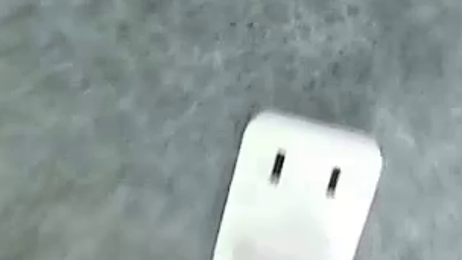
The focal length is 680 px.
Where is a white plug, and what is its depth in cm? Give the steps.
Position in the image: (307, 175)
Opposite edges: (220, 223), (353, 257)
Span in pixels = √((353 - 220)² + (257 - 223)²) = 137 px
Actual span ≈ 3.0 cm
Depth = focal length × actual span / span in pixels = 680 × 3.0 / 137 = 14.9 cm
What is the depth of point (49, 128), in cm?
16.4
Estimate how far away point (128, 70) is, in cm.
16.0
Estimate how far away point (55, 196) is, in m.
0.170
